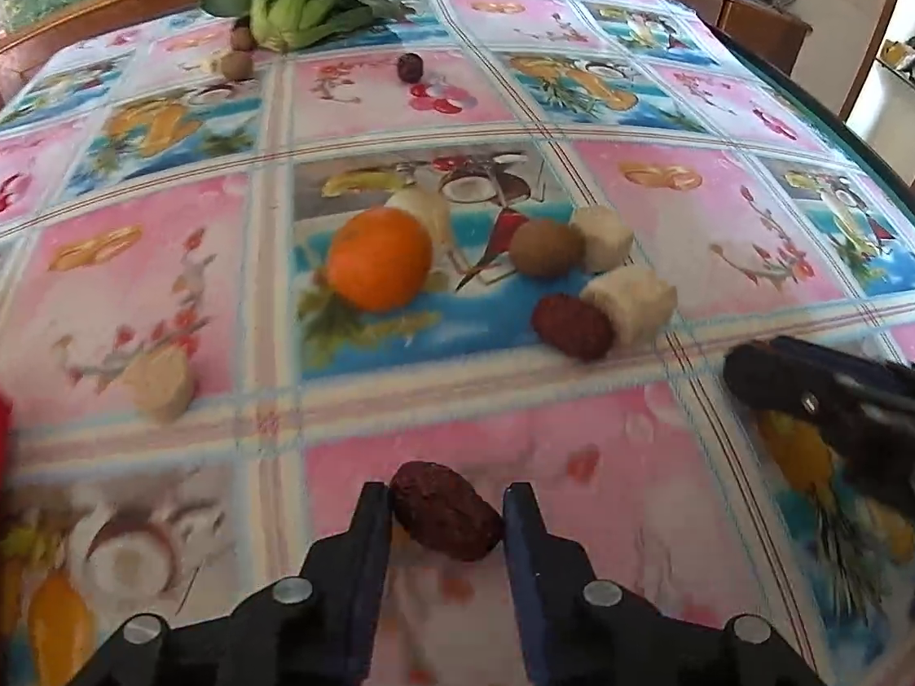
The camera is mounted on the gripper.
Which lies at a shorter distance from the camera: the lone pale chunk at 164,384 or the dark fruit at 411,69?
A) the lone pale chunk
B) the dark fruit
A)
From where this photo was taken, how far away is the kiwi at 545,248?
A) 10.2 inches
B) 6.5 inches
B)
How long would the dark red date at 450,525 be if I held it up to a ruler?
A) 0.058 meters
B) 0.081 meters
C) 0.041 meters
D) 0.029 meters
D)
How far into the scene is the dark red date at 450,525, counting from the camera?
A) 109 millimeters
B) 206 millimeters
A)
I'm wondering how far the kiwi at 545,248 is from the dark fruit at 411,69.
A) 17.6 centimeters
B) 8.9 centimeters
A)
